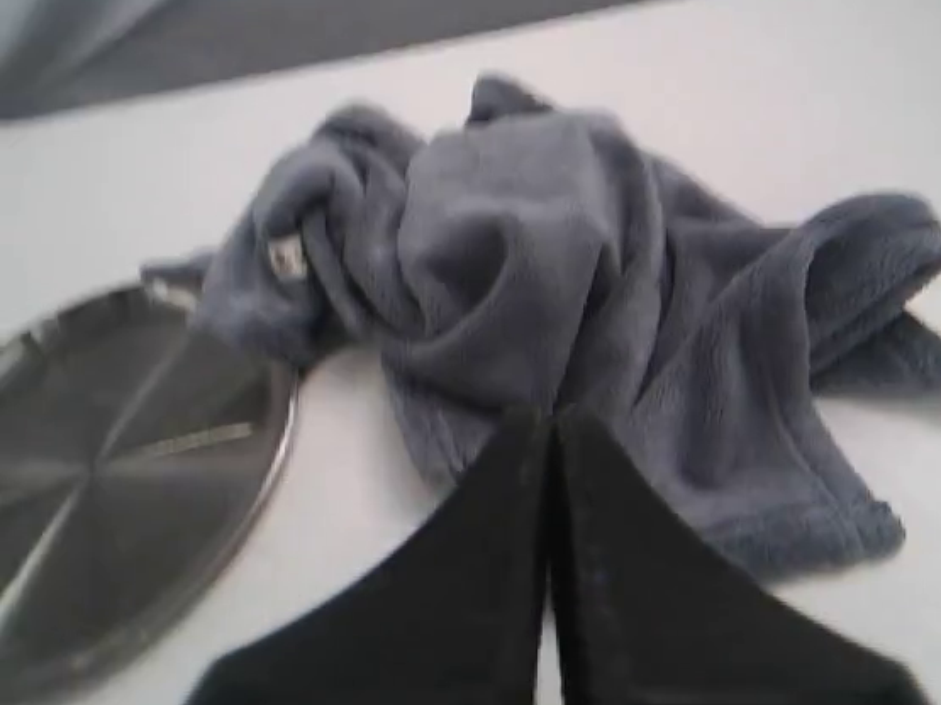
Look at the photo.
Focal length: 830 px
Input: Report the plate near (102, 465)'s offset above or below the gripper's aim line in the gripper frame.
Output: down 0.185 m
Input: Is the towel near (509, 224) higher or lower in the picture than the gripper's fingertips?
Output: higher
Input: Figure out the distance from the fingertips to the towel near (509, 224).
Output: 0.256 m
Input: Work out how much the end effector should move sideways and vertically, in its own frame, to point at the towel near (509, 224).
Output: left 0.013 m and down 0.034 m
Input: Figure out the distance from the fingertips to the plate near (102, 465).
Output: 0.426 m
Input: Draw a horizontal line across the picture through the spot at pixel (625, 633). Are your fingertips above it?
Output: yes
